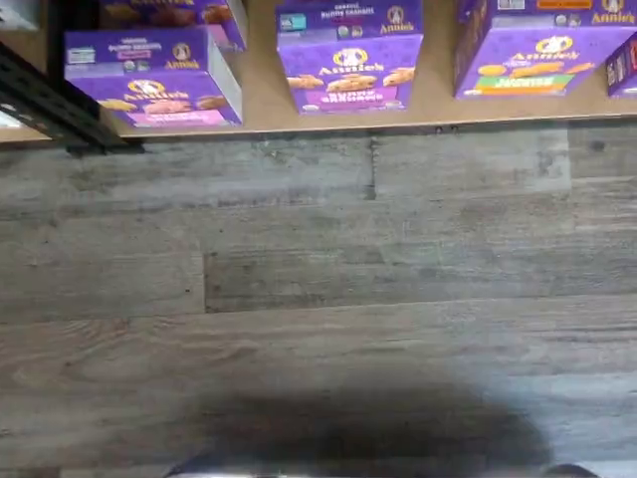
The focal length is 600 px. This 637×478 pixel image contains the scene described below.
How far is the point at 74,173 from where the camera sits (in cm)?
85.0

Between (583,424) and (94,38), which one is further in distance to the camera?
(583,424)

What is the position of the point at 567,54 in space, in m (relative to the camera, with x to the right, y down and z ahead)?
(0.247, -0.200, 0.620)

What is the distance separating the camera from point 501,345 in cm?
79.2

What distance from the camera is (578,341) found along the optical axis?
788 mm

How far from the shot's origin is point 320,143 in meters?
0.836

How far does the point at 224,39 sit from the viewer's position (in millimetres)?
735

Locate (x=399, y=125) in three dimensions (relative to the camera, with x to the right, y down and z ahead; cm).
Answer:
(9.3, -15.9, 77.0)

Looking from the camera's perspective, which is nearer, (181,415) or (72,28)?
(72,28)

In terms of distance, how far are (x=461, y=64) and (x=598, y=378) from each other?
0.437 m

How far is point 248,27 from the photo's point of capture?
30.64 inches

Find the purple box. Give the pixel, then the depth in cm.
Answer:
[149,94], 62.5 cm

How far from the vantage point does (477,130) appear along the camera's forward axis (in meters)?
0.826

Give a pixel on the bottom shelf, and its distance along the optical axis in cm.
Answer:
[262,101], 77.2 cm

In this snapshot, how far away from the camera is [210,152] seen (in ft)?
2.767

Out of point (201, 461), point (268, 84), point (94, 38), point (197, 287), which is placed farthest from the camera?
point (197, 287)

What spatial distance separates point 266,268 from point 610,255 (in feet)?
1.506

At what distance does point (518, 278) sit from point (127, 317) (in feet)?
1.740

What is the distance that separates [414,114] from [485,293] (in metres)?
0.254
